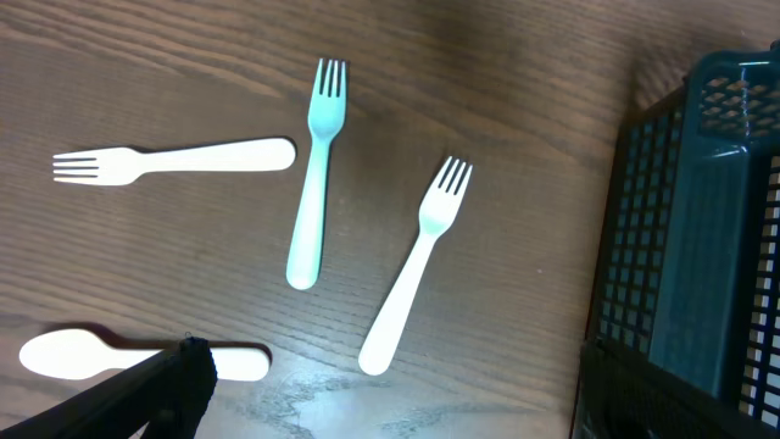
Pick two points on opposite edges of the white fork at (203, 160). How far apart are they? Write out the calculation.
Physical span ≈ 17.0 cm
Edges: (54, 170), (295, 155)
Apparent span = √((295 − 54)² + (170 − 155)²) = 241 px
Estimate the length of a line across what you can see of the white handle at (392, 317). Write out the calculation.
Physical span ≈ 10.6 cm
Edges: (368, 374), (427, 236)
Apparent span = √((427 − 368)² + (374 − 236)²) = 150 px
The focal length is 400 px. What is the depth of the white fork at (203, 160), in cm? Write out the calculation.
Distance from the camera = focal length × physical span ÷ apparent span = 400 × 17.0 ÷ 241 = 28.2 cm
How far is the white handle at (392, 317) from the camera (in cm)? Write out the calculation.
Distance from the camera = focal length × physical span ÷ apparent span = 400 × 10.6 ÷ 150 = 28.3 cm
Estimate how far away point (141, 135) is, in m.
0.279
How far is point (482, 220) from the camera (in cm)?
28.7
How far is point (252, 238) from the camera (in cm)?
28.0
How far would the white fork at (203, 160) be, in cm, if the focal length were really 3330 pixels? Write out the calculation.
Distance from the camera = focal length × physical span ÷ apparent span = 3330 × 17.0 ÷ 241 = 234.9 cm
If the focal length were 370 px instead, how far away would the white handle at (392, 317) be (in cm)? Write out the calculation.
Distance from the camera = focal length × physical span ÷ apparent span = 370 × 10.6 ÷ 150 = 26.1 cm
